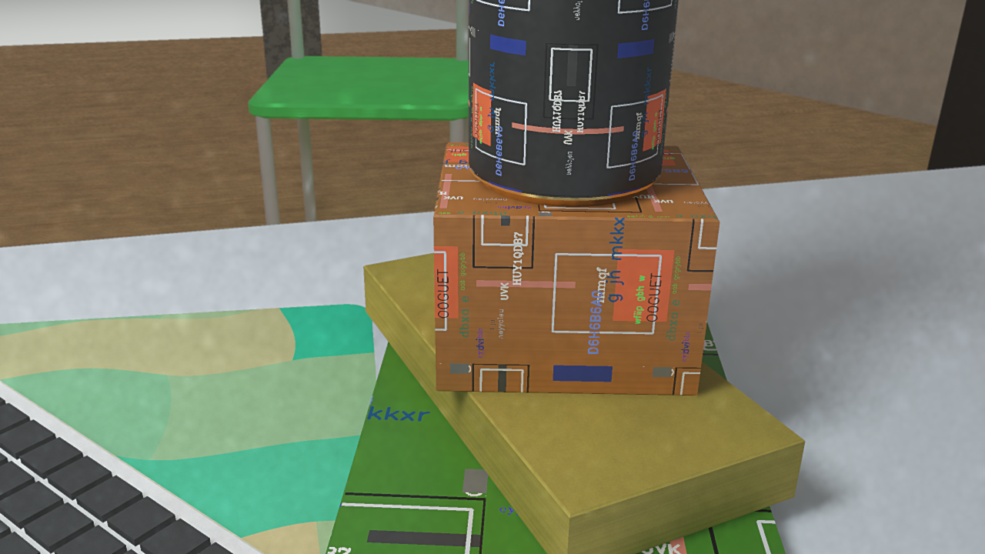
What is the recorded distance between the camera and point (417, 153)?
2.96 meters

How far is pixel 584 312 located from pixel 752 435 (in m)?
0.07

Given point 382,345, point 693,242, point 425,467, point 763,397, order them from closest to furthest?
point 693,242, point 425,467, point 763,397, point 382,345

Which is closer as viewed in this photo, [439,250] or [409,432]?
[439,250]

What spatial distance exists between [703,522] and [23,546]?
0.749 ft

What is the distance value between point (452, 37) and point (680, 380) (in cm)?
442.7

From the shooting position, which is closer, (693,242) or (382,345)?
(693,242)

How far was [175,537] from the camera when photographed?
307 millimetres

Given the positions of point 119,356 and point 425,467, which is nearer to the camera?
point 425,467

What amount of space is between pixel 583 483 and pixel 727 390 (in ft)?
0.27

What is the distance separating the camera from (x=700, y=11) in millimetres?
3850

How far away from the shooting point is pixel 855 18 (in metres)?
3.40

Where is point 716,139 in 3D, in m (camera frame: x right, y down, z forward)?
(0.760, -0.467, 3.131)

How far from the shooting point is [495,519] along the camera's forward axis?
327mm

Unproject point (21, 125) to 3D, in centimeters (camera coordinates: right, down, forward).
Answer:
(-161.8, -52.0, 316.7)

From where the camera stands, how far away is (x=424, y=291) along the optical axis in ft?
1.41

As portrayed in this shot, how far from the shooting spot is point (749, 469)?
32.1cm

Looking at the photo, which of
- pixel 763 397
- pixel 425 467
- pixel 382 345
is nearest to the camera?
pixel 425 467

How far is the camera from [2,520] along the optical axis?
1.044ft

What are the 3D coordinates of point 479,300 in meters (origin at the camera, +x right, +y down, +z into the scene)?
(-0.005, 0.009, 0.334)

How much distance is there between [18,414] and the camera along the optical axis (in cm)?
37.0

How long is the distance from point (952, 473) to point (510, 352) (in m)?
0.19

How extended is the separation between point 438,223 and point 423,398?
0.340 feet
